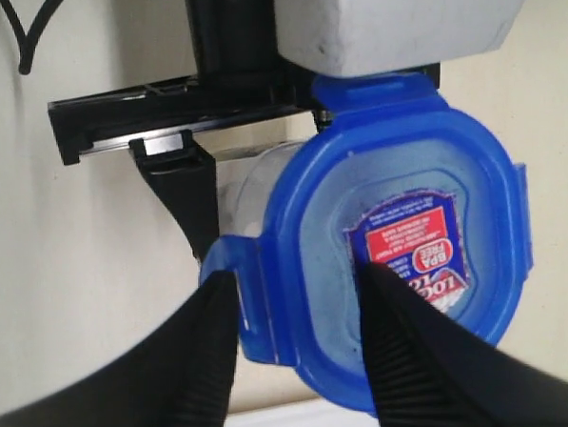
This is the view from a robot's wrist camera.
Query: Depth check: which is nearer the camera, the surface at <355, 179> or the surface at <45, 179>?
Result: The surface at <355, 179> is closer to the camera.
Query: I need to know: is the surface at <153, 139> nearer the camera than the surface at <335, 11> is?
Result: No
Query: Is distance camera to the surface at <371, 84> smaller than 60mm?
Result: No
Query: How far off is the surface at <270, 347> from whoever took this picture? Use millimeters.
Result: Roughly 123mm from the viewpoint.
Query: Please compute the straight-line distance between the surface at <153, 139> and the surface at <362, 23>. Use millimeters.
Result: Estimated: 85mm.
